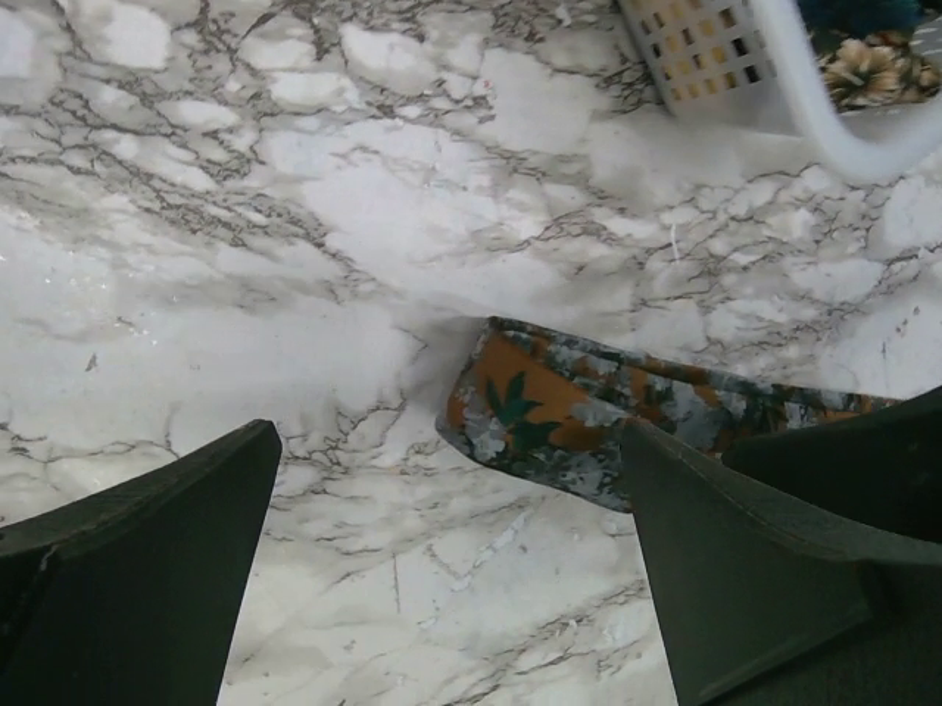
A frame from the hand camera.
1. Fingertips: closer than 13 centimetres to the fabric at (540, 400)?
yes
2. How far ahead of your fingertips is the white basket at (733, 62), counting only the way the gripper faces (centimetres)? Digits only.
13
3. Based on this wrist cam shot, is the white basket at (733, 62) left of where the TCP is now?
no
